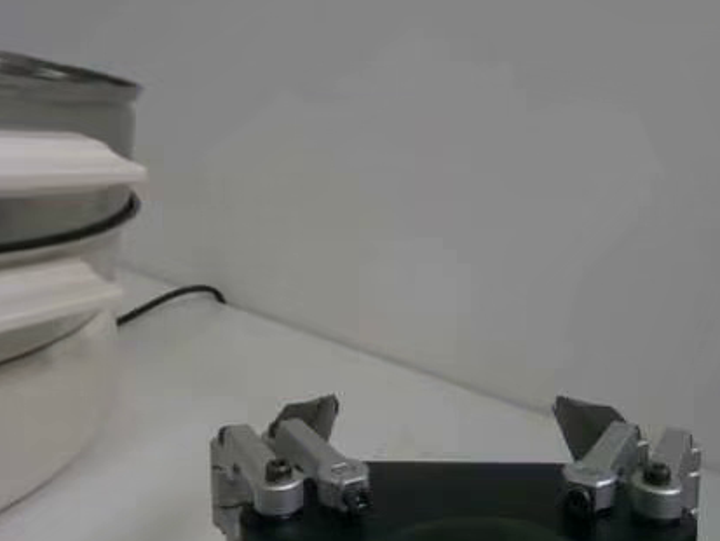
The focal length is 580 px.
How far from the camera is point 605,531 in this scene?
5.26 inches

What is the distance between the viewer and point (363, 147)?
0.547m

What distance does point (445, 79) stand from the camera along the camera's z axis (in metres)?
0.503

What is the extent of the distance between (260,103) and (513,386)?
1.212 ft

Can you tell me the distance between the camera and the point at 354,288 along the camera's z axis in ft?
1.889

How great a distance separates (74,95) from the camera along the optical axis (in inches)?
10.60

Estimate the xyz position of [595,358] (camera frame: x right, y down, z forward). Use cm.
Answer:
(20.5, 7.6, 48.2)

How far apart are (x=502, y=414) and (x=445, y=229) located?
17.1cm

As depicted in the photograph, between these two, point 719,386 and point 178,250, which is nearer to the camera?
point 719,386

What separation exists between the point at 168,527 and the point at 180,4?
0.512 meters

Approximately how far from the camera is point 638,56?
0.424 m

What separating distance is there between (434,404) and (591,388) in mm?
139

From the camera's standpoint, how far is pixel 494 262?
1.664 feet

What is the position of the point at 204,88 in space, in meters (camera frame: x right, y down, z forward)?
(-0.158, -0.188, 0.618)

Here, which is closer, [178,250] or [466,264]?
[466,264]

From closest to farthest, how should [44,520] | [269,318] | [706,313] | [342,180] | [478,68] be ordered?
[44,520], [706,313], [478,68], [342,180], [269,318]

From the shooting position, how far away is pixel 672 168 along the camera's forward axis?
0.427 meters

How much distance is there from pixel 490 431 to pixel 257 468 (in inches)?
13.43

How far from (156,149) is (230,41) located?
0.490ft

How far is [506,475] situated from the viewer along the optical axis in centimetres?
15.9

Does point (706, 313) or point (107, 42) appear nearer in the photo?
point (706, 313)

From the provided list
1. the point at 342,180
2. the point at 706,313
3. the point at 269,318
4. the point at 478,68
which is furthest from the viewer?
the point at 269,318

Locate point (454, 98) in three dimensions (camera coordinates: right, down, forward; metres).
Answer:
(0.083, -0.150, 0.501)
